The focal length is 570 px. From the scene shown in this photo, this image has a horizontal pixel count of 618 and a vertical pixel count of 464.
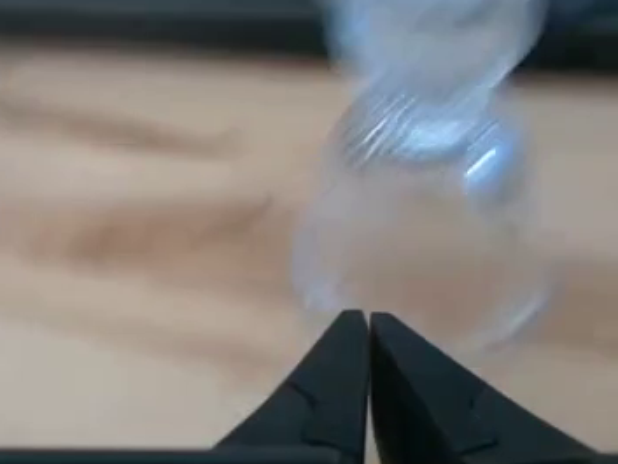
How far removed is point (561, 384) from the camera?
125 millimetres

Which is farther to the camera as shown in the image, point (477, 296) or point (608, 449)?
point (477, 296)

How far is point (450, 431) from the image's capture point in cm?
6.0

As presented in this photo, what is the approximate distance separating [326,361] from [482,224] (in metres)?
0.088

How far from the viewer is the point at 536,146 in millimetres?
165

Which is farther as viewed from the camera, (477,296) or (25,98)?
(25,98)

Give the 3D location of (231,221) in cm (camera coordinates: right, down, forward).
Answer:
(-2.2, -0.3, 16.5)

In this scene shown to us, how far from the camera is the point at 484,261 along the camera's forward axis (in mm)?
145

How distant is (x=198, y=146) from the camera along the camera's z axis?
0.608ft

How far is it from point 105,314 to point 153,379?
0.025 meters

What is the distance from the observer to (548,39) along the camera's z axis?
17.2 centimetres

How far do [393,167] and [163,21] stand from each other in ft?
0.335

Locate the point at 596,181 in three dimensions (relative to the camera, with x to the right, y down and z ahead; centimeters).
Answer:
(8.0, -1.4, 15.5)

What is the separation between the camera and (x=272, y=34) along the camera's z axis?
0.645ft

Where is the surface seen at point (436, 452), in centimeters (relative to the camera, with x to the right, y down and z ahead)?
(1.4, 2.4, 6.0)

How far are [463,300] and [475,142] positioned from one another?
5.3 centimetres

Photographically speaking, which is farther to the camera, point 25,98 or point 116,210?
point 25,98

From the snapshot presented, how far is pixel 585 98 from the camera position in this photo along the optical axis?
0.570 ft

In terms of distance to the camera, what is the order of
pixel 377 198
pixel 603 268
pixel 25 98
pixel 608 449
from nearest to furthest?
pixel 608 449, pixel 603 268, pixel 377 198, pixel 25 98

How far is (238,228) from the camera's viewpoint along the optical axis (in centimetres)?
16.3

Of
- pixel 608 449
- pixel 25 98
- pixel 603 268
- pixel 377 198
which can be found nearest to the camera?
pixel 608 449

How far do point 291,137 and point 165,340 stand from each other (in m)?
0.075

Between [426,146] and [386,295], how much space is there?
1.99 inches
